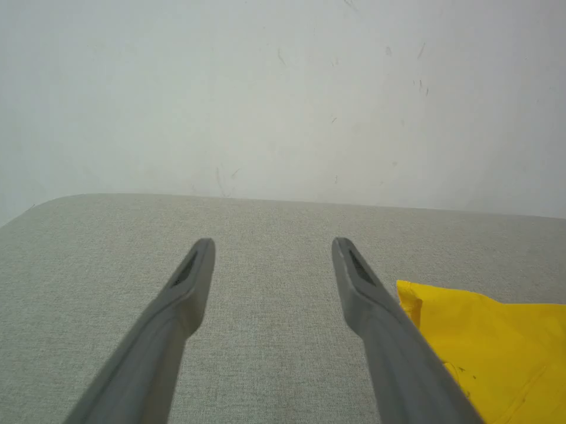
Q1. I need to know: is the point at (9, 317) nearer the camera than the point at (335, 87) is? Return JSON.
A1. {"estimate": true}

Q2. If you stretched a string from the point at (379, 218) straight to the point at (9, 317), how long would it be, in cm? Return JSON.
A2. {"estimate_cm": 43.5}

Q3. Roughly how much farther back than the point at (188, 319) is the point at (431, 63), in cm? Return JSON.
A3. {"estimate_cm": 47.3}

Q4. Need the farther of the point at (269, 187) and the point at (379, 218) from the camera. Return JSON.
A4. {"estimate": "point at (269, 187)"}

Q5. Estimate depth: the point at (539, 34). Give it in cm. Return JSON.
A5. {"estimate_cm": 53.0}

